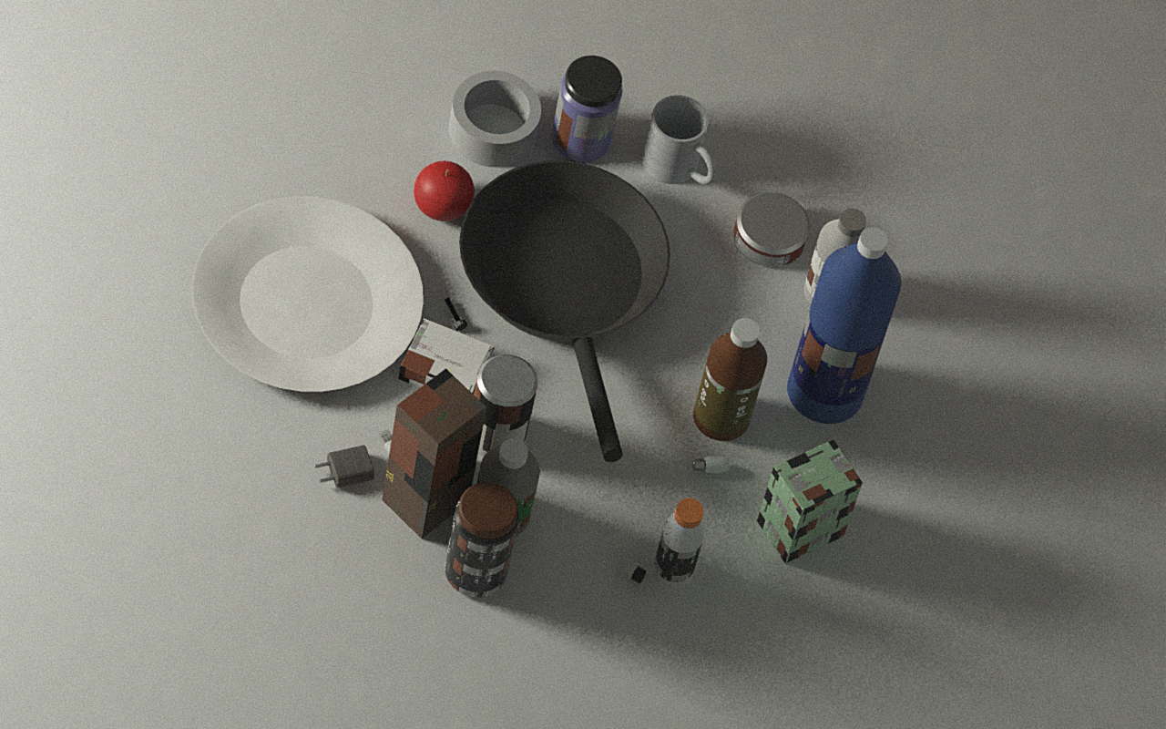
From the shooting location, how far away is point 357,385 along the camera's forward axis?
15.668ft

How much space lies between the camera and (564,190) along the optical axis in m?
4.928

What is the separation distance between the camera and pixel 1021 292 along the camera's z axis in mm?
4947

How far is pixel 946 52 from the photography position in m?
5.116

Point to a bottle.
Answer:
[844, 330]

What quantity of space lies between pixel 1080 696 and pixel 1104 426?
1.150 feet

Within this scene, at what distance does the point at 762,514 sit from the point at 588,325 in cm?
31.0

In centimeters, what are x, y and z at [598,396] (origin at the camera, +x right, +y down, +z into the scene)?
(1.8, 3.6, 473.3)

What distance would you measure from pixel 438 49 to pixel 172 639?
2.764 ft

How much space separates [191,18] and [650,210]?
592 millimetres

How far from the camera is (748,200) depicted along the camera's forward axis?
4.927 meters

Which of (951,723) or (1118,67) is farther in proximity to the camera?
(1118,67)

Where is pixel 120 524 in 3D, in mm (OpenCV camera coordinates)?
(-500, 173, 4647)

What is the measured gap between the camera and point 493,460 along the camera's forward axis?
461.6cm

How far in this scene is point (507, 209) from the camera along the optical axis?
4.913 metres

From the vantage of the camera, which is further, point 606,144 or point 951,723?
point 606,144

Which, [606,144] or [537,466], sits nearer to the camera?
[537,466]

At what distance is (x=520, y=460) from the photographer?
4.591 metres
